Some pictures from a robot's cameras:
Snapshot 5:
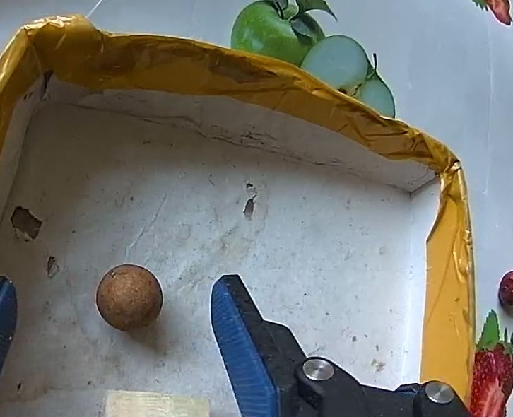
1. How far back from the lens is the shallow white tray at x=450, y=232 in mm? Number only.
178
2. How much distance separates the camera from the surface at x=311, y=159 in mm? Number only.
185
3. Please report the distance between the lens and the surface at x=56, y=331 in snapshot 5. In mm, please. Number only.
131
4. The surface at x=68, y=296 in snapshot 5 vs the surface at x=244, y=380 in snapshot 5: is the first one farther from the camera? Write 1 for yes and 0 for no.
1
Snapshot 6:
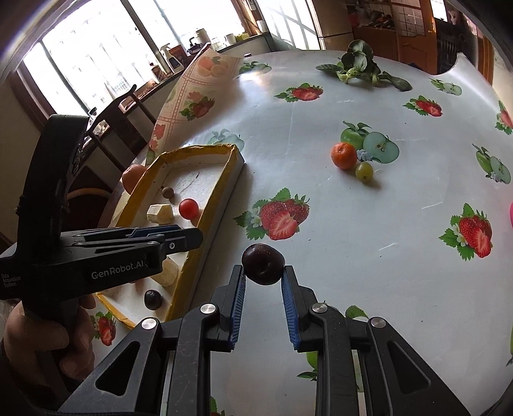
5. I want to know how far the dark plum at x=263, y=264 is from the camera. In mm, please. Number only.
117
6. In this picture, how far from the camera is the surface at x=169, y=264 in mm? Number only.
226
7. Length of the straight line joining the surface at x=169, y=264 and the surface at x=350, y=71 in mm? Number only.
461
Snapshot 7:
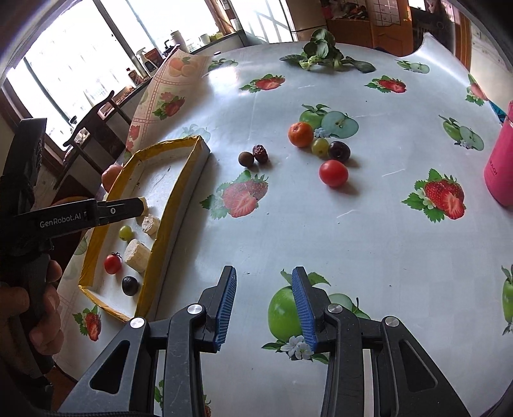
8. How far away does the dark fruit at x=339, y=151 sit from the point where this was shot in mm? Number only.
212
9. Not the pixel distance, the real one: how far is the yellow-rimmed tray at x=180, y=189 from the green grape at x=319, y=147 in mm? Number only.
189
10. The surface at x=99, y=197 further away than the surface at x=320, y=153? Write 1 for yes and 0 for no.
1
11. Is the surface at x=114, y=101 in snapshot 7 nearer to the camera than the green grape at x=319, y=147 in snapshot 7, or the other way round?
green grape at x=319, y=147 in snapshot 7
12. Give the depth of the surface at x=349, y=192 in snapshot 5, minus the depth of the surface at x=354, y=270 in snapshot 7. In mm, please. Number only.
34
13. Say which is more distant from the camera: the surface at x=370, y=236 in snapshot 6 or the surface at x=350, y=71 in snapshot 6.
surface at x=350, y=71 in snapshot 6
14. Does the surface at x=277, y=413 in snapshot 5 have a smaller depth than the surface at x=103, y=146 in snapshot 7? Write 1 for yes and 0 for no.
1
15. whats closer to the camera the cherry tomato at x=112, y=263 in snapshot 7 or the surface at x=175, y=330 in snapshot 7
surface at x=175, y=330 in snapshot 7
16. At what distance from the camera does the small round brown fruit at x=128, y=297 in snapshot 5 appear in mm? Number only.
126
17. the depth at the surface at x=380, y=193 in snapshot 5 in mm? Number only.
198
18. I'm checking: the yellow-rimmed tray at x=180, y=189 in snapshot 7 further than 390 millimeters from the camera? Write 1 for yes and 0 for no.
0
